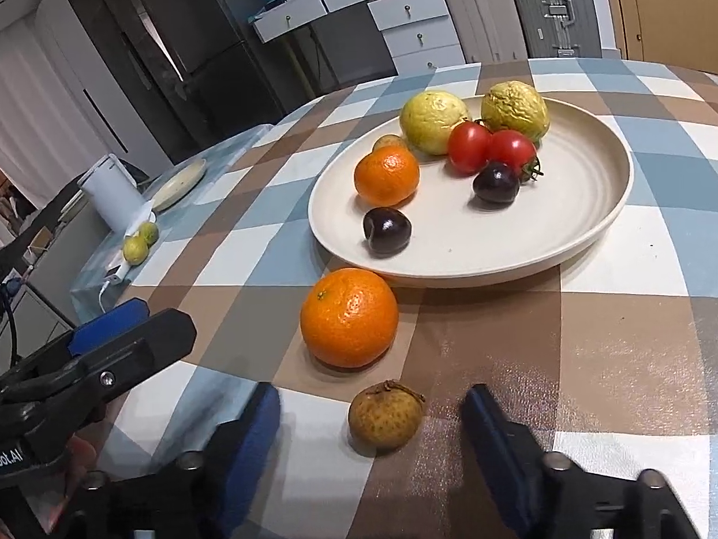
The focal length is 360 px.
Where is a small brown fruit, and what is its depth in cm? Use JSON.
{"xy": [387, 415], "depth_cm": 11.3}
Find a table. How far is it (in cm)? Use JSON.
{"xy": [643, 342], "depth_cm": 11.1}
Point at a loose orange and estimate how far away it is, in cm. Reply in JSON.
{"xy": [350, 318], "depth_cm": 13.5}
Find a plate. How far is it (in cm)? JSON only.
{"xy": [535, 236], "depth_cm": 16.2}
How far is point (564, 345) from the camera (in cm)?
12.7
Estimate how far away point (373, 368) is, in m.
0.154
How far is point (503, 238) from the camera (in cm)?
17.0
